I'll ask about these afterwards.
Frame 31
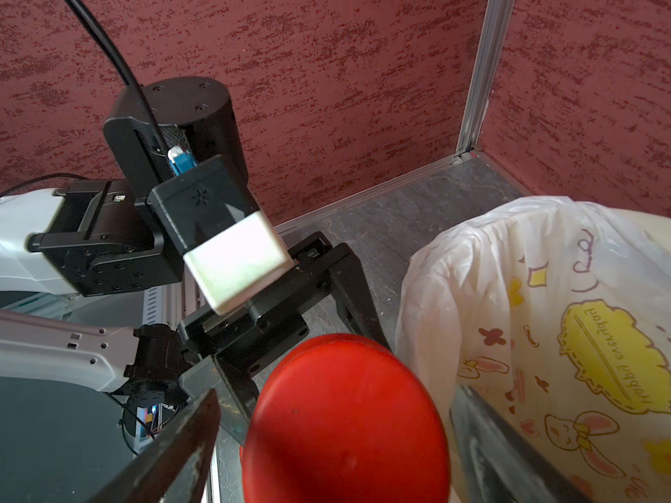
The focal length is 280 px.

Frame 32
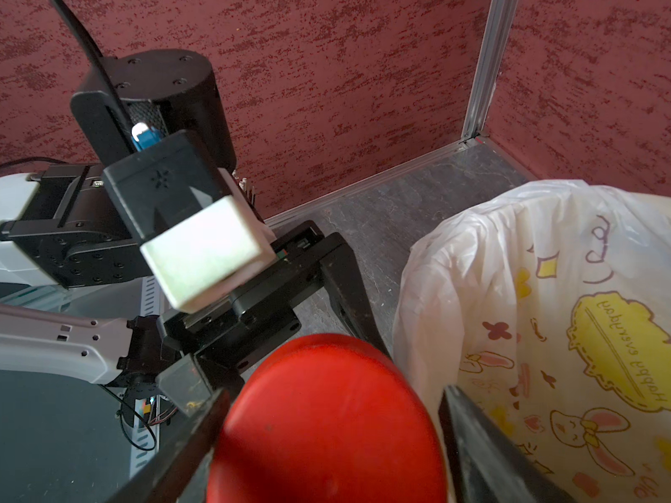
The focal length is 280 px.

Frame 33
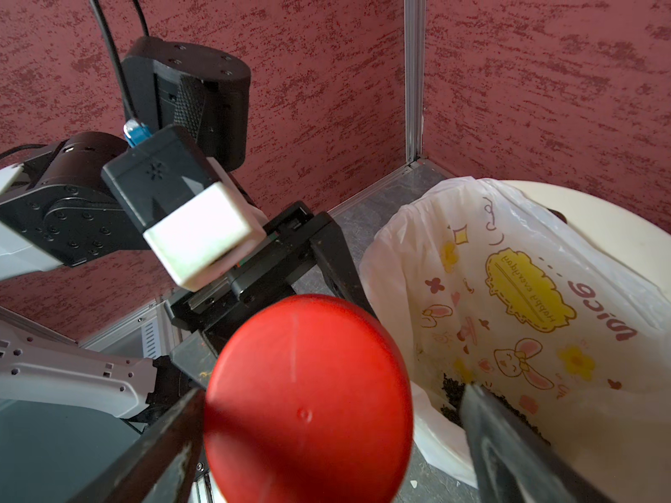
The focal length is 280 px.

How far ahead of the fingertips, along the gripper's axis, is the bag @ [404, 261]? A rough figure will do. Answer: Roughly 209mm.
